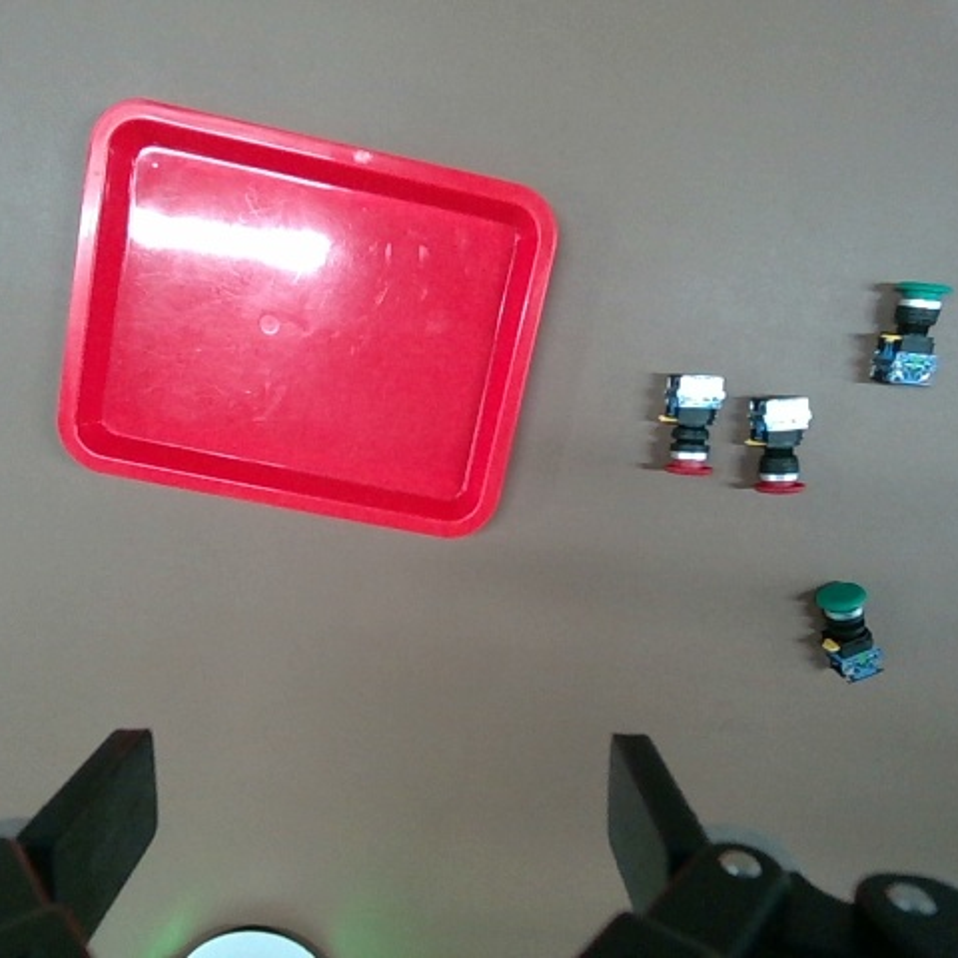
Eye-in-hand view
Query: the red tray broader than 60 cm
Return a boolean.
Result: false
Query: What distance is the red tray from the camera at in cm?
Result: 58.8
